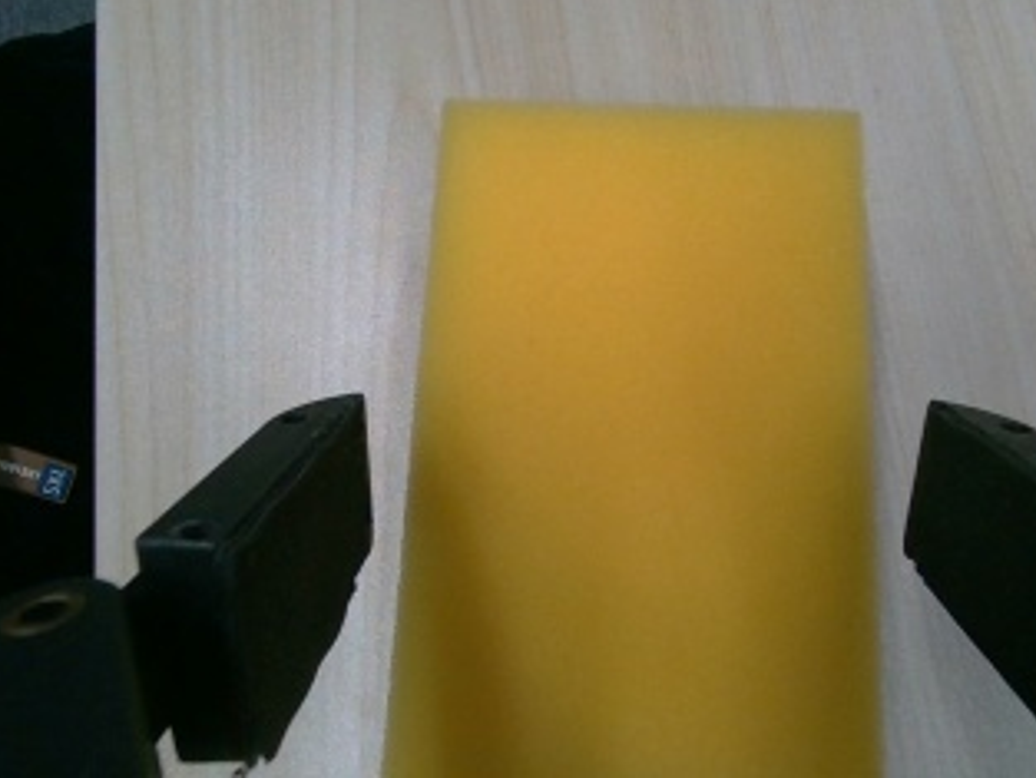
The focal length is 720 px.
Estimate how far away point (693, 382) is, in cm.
10.8
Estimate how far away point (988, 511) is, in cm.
7.3
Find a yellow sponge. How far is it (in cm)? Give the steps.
Pixel: (640, 610)
Opposite edges: (415, 440), (868, 440)
Apparent size = 868 - 415 = 453 px
True size: about 6.4 cm
Distance from the camera = focal length * true size / apparent size = 720 * 6.4 / 453 = 10.2 cm
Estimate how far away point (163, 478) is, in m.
0.142
